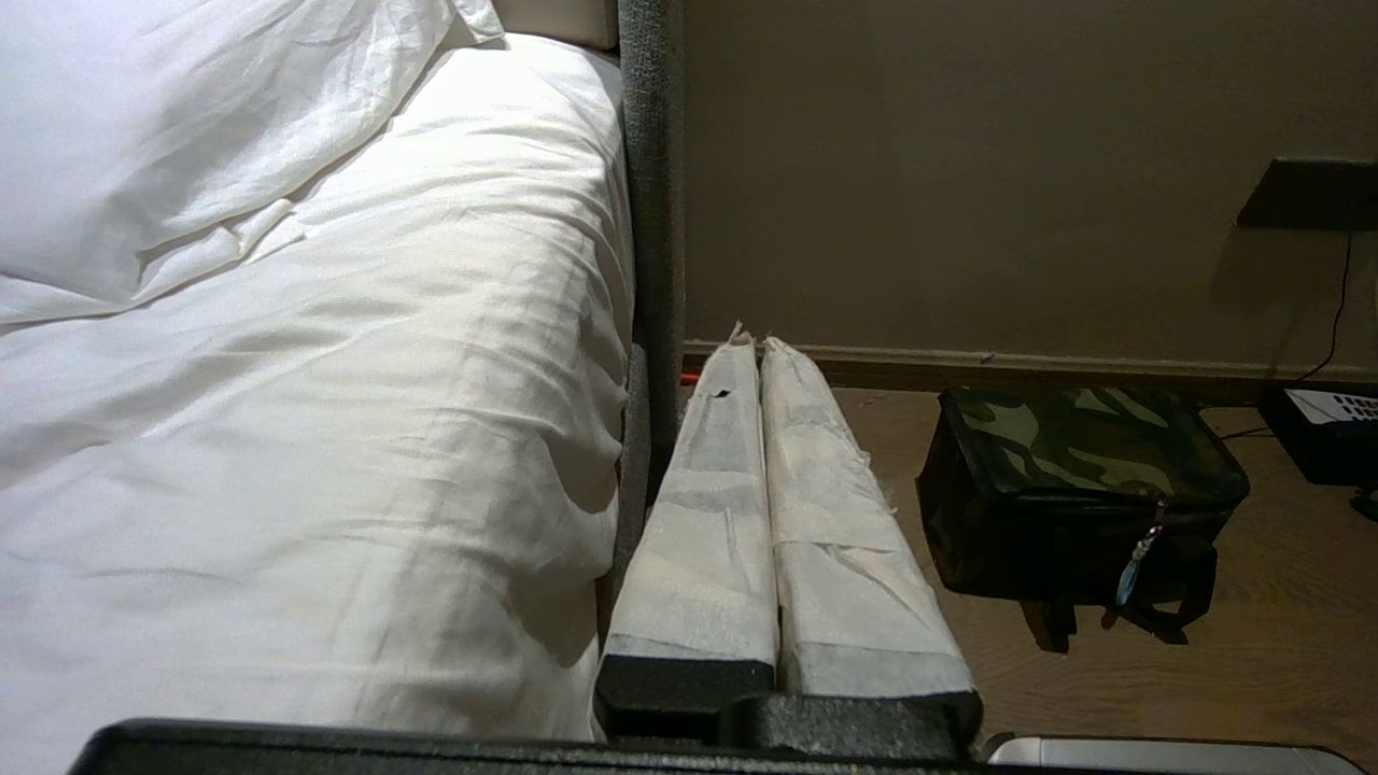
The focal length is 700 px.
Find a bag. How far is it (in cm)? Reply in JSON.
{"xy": [1083, 485], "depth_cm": 77.7}
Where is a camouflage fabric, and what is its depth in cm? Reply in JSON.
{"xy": [1088, 442], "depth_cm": 82.6}
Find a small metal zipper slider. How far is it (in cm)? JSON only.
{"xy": [1155, 531], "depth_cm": 76.9}
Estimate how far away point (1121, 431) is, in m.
0.842
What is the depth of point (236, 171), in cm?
40.2
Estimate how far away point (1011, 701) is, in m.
0.785
